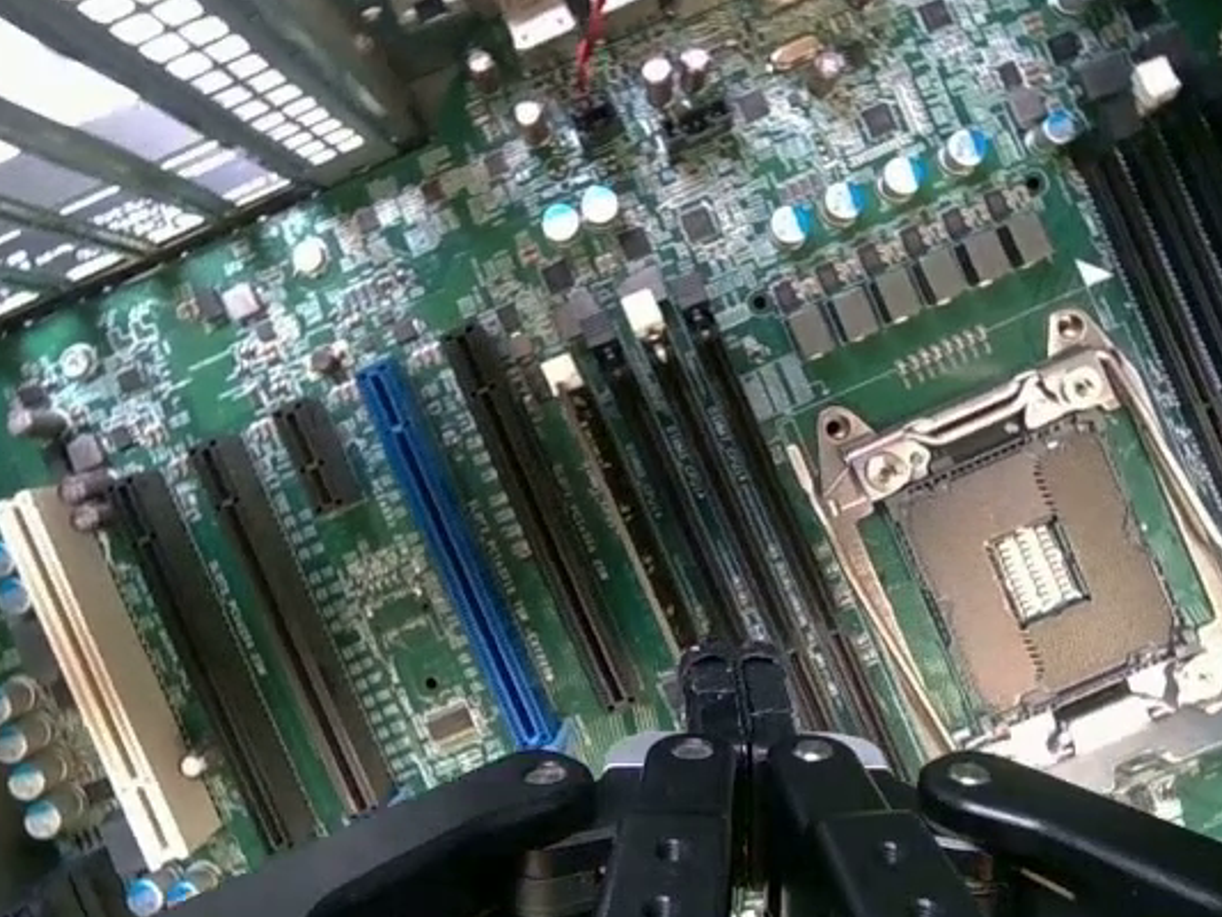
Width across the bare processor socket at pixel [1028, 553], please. 47 mm
